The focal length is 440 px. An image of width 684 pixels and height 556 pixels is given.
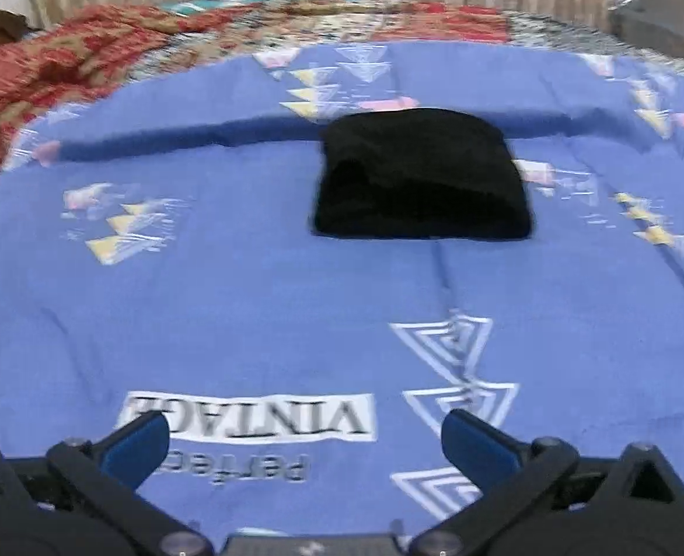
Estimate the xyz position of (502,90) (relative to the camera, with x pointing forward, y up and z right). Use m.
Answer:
(0.590, 0.290, 0.249)

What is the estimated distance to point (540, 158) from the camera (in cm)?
54.0

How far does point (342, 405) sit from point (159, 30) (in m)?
1.024

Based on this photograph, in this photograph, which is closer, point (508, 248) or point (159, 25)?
point (508, 248)

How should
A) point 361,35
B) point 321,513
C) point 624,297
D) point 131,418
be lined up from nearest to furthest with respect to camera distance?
point 321,513, point 131,418, point 624,297, point 361,35

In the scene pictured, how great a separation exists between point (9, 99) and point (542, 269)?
0.985m

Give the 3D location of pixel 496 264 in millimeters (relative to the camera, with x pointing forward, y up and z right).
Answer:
(362, 13, 135)

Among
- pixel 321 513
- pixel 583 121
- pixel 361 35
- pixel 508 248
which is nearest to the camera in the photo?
pixel 321 513

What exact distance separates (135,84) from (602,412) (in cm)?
83.5

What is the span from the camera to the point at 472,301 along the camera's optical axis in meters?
0.326

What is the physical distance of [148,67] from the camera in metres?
0.716

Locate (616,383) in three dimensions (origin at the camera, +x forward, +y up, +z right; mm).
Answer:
(250, -68, 191)

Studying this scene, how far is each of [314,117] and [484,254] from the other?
1.107 feet

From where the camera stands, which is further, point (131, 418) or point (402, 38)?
point (402, 38)

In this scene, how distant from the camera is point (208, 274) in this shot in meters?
0.370

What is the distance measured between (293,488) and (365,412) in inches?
2.57

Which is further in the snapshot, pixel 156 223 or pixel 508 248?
pixel 156 223

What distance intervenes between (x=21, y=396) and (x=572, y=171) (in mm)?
658

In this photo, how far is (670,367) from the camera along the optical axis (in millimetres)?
253

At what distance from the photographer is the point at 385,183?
0.391 meters

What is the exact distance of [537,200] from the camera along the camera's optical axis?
45.2cm

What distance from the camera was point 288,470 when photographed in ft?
0.749

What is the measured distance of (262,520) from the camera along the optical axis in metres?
0.203
